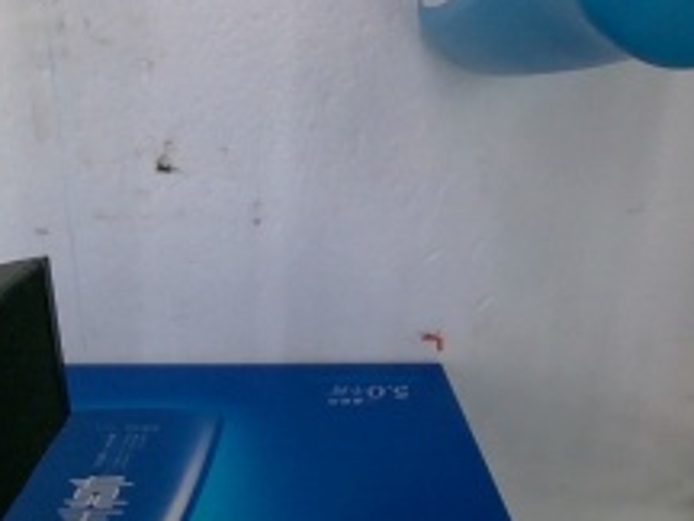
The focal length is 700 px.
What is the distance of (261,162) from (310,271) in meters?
0.050

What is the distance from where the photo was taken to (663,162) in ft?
0.960

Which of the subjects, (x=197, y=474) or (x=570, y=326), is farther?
(x=570, y=326)

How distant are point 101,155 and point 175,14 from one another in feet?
0.203

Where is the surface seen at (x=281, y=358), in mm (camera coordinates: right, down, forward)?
(-29, 43, 302)

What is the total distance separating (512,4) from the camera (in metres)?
0.161

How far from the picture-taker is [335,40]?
0.883ft

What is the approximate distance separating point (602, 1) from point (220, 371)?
21.8 cm

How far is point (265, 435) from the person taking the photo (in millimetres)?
244

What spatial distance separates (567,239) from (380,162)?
0.087 m

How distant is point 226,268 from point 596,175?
15.8 centimetres

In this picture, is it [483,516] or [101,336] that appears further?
[101,336]

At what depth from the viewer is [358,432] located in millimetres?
248

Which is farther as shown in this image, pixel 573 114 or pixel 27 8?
pixel 573 114

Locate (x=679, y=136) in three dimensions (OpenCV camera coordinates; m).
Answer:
(0.137, -0.051, 0.290)

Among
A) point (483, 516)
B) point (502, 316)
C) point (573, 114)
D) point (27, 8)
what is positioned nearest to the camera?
point (483, 516)

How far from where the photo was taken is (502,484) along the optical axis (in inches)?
12.90

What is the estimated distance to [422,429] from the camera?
0.823 ft

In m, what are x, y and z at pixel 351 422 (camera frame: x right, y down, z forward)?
(0.002, 0.059, 0.254)

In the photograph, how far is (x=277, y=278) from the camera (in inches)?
11.52

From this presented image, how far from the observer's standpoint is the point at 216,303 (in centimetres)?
29.3

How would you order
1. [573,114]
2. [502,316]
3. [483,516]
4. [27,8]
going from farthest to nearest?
[502,316], [573,114], [27,8], [483,516]
